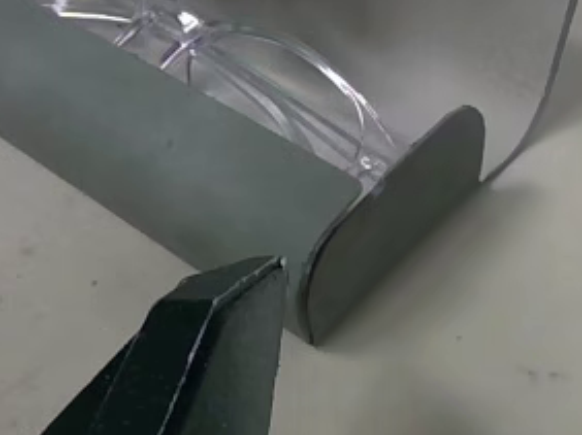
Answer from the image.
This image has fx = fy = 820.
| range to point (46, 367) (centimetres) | 15 |
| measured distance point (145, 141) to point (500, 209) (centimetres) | 8 |
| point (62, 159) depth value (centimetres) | 18 |
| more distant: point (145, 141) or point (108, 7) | point (108, 7) |
